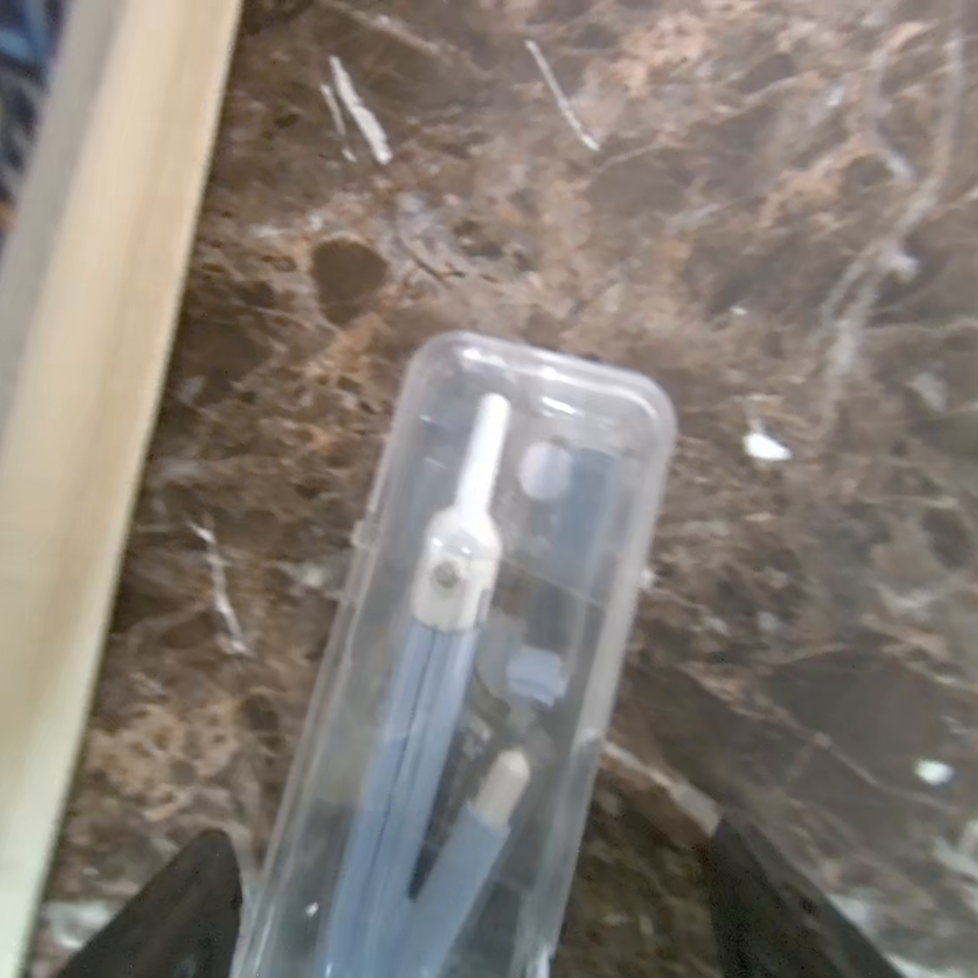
What's the distance to the case from the camera position, in inches? Just the number.
4

Check whether the case lies right of the TCP. Answer yes or no.
No.

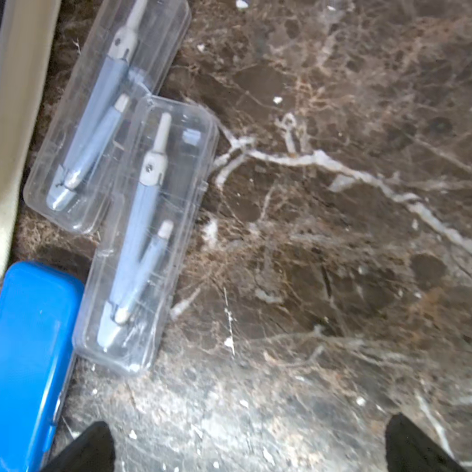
What's the distance to the case located at (162,182) from the camera position, in inches? Just the number.
6

Check whether the case located at (162,182) lies right of the TCP. Answer yes or no.
No.

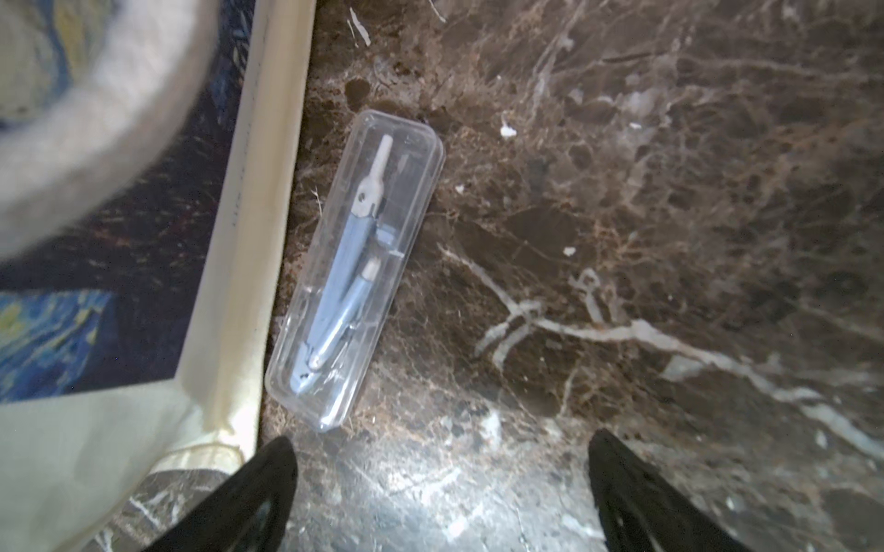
What's the distance to the case from the camera position, in inches? Just the number.
5

Check whether the case lies right of the TCP. Answer yes or no.
No.

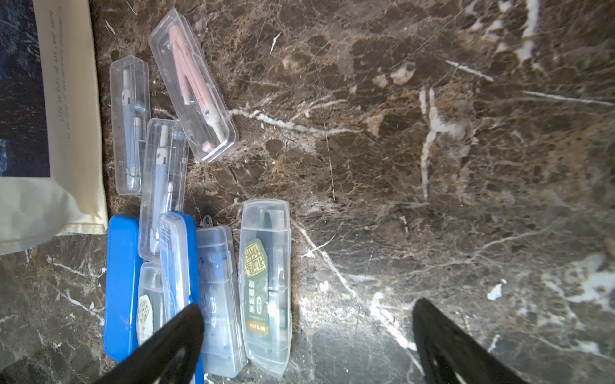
What's the distance to the blue case located at (125,261) from the camera position, in inches? Just the number.
9

Check whether the blue case located at (125,261) lies right of the TCP. Answer yes or no.
No.

